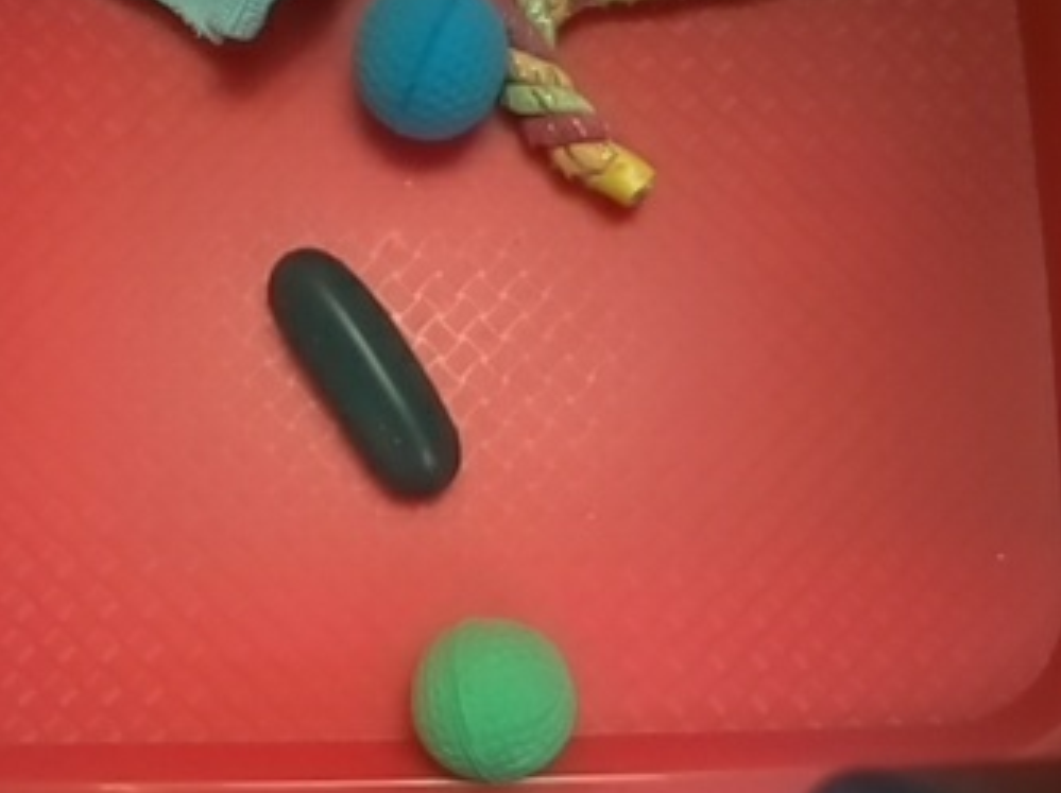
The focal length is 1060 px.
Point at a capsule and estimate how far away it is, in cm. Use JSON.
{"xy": [364, 371], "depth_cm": 26.5}
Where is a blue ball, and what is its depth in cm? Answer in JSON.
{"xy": [438, 55], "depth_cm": 25.5}
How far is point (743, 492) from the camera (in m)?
0.287
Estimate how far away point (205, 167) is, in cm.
29.0
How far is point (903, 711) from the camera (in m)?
0.285
